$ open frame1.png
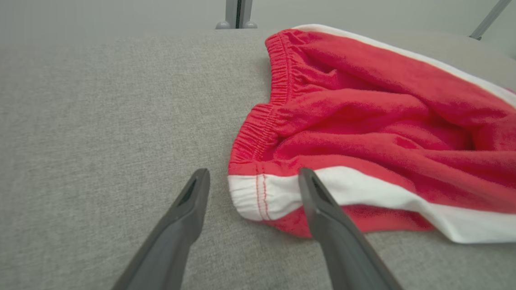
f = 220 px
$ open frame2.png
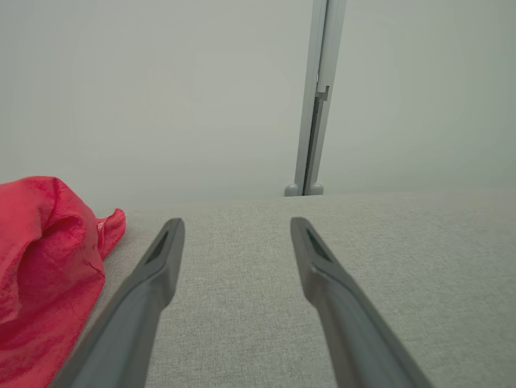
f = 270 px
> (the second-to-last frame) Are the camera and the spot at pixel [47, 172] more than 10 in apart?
No
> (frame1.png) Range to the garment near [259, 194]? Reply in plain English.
The image puts the garment near [259, 194] at a depth of 4.5 in.
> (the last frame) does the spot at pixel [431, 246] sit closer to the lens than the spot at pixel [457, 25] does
Yes
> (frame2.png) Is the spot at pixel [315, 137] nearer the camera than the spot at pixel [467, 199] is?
No
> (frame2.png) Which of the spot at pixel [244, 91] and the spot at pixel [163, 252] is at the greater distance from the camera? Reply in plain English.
Of the pair the spot at pixel [244, 91] and the spot at pixel [163, 252], the one farther out is the spot at pixel [244, 91].
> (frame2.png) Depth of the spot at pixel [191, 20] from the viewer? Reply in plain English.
The z-distance from the camera to the spot at pixel [191, 20] is 22.5 in.
